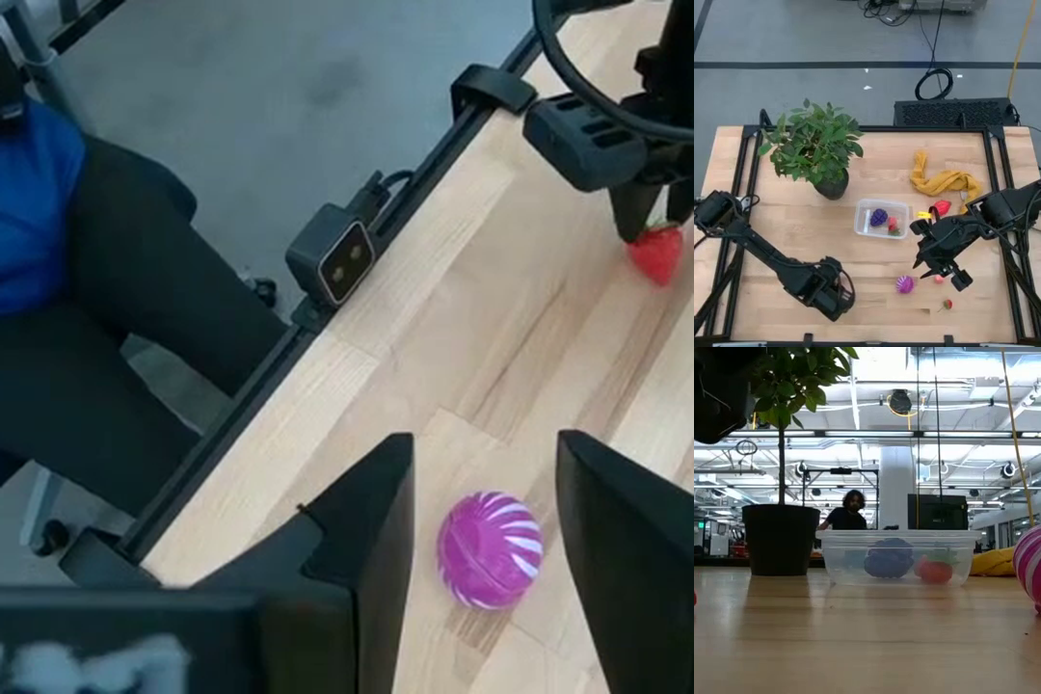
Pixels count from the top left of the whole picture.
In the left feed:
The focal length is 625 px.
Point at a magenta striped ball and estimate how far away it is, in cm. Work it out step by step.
Location: (489, 550)
Endpoints: (489, 492), (489, 608)
Size in the image = 608 - 492 = 116 px
Physical size ≈ 5.3 cm
Distance = focal length * physical size / size in the image = 625 * 5.3 / 116 = 28.6 cm
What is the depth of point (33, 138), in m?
0.711
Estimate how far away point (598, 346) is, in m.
0.375
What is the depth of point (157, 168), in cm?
85.2
